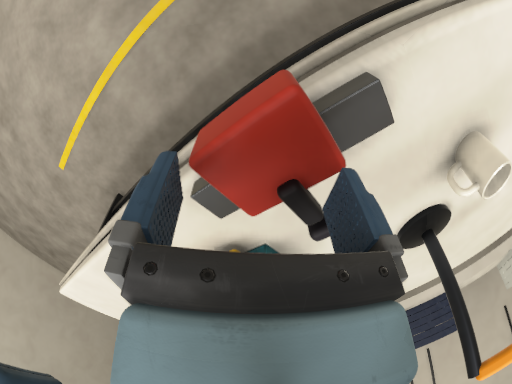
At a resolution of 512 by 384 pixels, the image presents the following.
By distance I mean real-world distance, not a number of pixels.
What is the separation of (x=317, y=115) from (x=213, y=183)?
83mm

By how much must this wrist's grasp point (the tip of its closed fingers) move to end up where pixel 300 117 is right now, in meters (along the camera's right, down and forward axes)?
(0.024, -0.037, -0.013)

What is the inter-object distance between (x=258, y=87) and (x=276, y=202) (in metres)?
0.09

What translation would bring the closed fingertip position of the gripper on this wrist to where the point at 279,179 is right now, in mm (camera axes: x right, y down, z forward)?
(15, -3, 20)

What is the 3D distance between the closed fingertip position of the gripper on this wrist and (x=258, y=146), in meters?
0.02

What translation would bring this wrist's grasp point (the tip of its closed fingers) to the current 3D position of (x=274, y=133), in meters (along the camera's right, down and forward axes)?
(0.009, -0.029, -0.005)

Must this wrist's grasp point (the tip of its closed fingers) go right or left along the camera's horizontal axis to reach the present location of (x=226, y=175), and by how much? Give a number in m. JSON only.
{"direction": "left", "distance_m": 0.022}

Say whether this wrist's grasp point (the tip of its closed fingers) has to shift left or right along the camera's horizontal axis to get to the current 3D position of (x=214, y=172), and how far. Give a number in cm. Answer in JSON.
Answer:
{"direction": "left", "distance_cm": 3.0}

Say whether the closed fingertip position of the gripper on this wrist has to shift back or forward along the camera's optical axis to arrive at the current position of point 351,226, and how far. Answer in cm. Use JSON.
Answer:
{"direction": "back", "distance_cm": 2.5}

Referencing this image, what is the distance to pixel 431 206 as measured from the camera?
300 millimetres

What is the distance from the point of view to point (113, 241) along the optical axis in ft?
0.22

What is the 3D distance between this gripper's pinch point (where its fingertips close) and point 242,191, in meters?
0.03

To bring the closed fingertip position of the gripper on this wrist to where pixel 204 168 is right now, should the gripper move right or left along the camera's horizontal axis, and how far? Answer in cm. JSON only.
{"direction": "left", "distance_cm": 3.6}

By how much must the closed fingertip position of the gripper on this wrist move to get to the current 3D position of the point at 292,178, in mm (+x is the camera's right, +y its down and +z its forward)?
(24, -4, 20)

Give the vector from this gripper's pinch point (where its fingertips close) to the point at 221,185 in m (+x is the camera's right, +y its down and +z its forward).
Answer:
(-0.026, 0.001, 0.022)

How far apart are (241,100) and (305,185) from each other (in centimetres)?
7.7

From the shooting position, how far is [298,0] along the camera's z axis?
2.036 ft

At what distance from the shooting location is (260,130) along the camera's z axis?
0.12 metres

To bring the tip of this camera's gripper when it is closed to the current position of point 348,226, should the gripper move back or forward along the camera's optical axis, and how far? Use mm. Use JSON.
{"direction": "back", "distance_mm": 20}

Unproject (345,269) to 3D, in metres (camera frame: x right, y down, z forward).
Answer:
(0.030, 0.026, 0.066)
